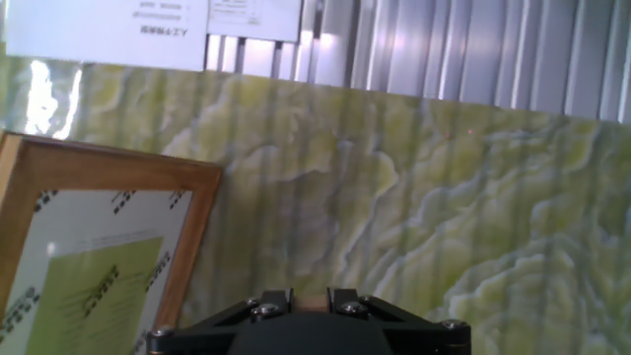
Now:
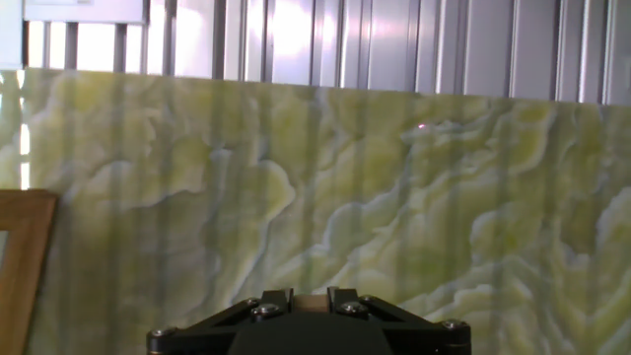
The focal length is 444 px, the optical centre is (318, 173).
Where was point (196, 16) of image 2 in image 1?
[335, 38]
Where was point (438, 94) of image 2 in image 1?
[513, 108]
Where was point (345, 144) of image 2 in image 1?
[440, 142]
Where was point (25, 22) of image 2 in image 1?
[207, 35]
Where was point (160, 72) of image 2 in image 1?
[305, 80]
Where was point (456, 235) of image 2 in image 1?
[520, 216]
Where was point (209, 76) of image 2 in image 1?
[341, 85]
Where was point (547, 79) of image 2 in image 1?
[595, 102]
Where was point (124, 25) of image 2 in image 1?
[281, 42]
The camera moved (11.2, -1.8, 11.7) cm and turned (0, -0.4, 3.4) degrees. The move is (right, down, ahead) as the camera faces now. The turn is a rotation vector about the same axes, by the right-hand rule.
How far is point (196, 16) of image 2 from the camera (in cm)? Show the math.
In image 1: (335, 38)
Lens distortion: small
Without the rotation = (335, 38) rotated by (0, 0.4, -3.4) degrees = (330, 37)
Shift in x = 330 - 196 = 134 px
Pixels from centre = 330 - 318 = 12 px
Depth = (focal length * move right - pixels from centre * move ahead) / shift = (444 * 11.2 - 12 * 11.7) / 134 = (4972.8 - 140.4) / 134 = 4832.4 / 134 = 36.1 cm
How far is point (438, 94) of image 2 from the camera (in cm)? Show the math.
In image 1: (513, 108)
Lens distortion: small
Without the rotation = (513, 108) rotated by (0, 0.4, -3.4) degrees = (512, 96)
Shift in x = 512 - 438 = 74 px
Pixels from centre = 512 - 318 = 194 px
Depth = (focal length * move right - pixels from centre * move ahead) / shift = (444 * 11.2 - 194 * 11.7) / 74 = (4972.8 - 2269.8) / 74 = 2703 / 74 = 36.5 cm
